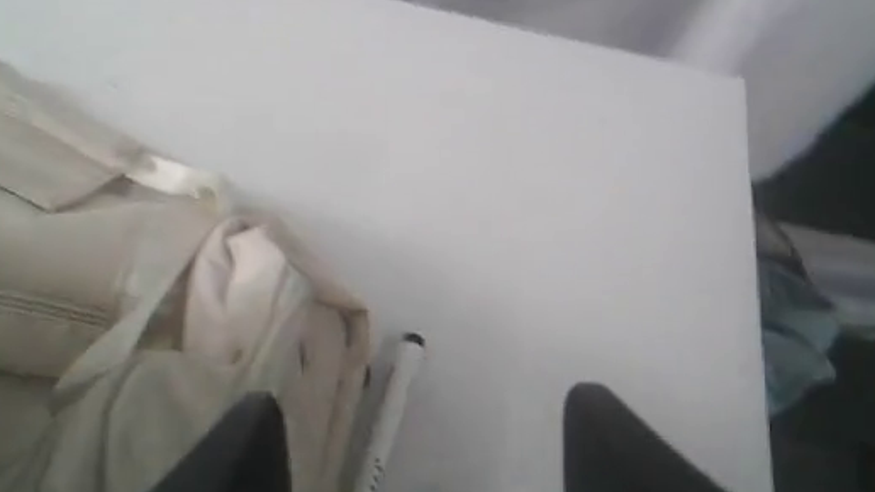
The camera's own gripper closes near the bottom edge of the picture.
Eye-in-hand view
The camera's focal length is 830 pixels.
hand lateral shift for the bag seen at (x=78, y=294)	left 17 centimeters
fingertips to the bag seen at (x=78, y=294) along approach axis	29 centimeters
